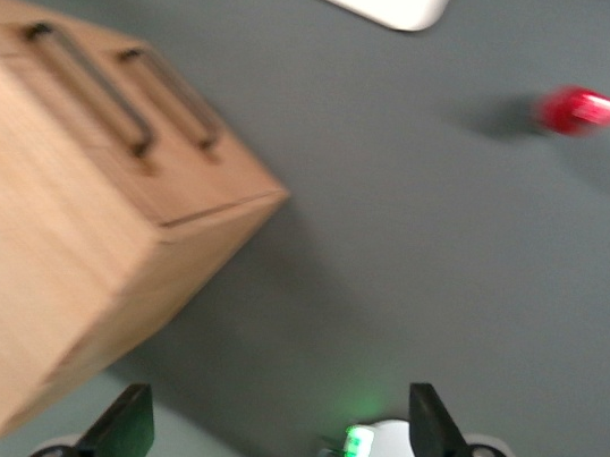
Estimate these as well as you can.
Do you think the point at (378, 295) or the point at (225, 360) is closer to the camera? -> the point at (378, 295)
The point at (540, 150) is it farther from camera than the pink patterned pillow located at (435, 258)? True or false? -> No pink patterned pillow in view, so I can't say.
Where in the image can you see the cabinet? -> (61, 253)
